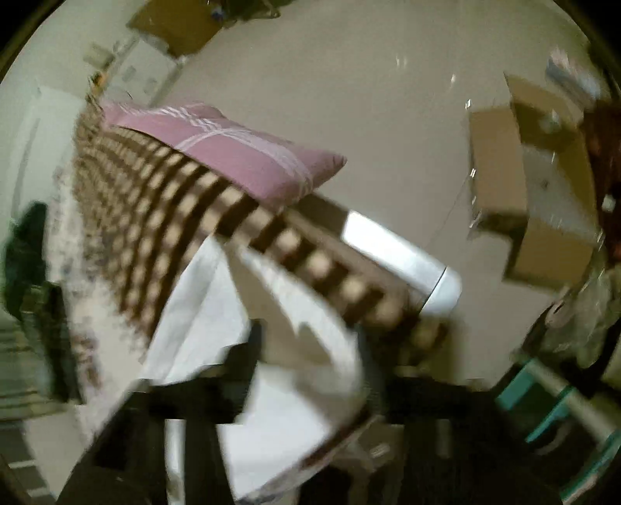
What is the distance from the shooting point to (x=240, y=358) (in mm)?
89

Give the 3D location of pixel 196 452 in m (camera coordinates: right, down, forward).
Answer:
(-0.032, 0.053, 0.046)

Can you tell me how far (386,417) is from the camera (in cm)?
6.5

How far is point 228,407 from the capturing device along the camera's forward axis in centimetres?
7.0

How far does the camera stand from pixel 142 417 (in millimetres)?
53

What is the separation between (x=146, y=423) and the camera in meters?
0.05

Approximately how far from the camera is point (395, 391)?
2.72 inches

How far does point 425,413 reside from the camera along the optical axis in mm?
58

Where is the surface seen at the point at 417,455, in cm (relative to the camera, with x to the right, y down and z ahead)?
(3.0, 5.3, 4.5)

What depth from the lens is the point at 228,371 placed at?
78mm

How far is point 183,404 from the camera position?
0.202ft

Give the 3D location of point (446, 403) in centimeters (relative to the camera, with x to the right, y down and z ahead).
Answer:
(4.3, 4.3, 5.7)
